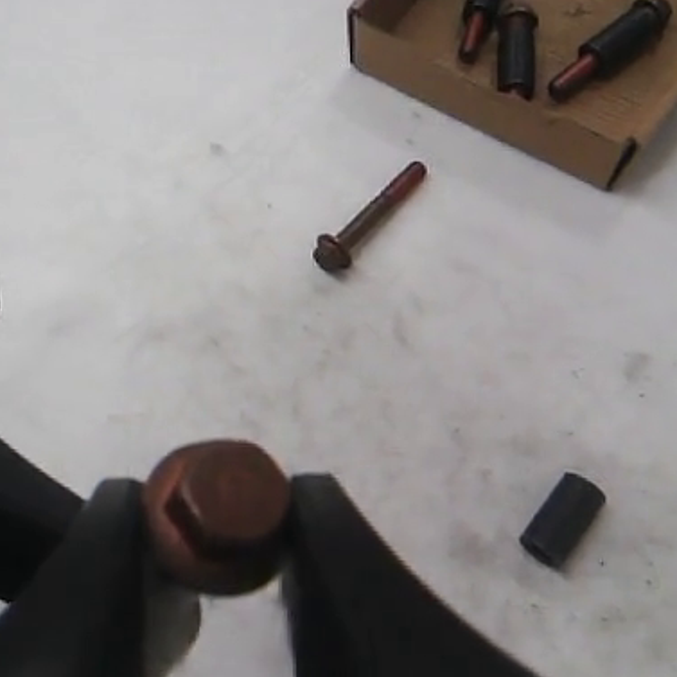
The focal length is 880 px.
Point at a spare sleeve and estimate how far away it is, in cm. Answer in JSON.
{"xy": [562, 519], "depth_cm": 34.4}
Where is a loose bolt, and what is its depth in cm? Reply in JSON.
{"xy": [369, 214], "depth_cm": 41.9}
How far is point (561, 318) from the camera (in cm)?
39.4
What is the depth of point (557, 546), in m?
0.34
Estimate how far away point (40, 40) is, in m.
0.51
